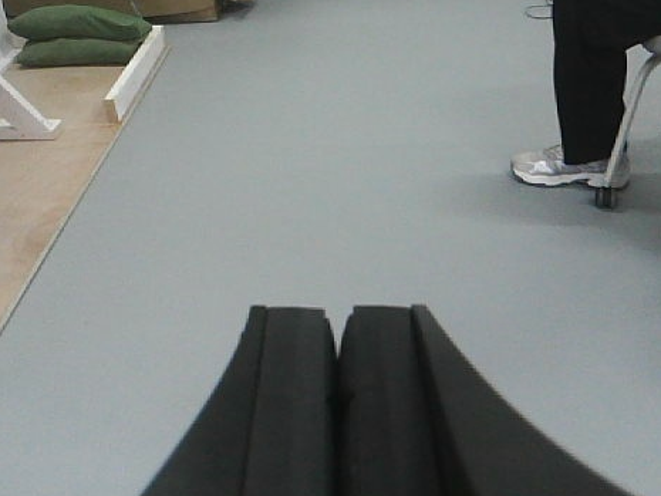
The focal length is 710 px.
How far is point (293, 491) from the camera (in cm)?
8.6
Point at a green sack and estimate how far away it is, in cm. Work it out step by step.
Location: (43, 23)
Edge pixels: (9, 22), (148, 22)
Span in the image = 148 - 9 = 139 px
Actual span ≈ 47.7 cm
Depth = focal length * actual span / span in the image = 710 * 47.7 / 139 = 243.6 cm
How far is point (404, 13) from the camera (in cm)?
303.3
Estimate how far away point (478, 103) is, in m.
2.268
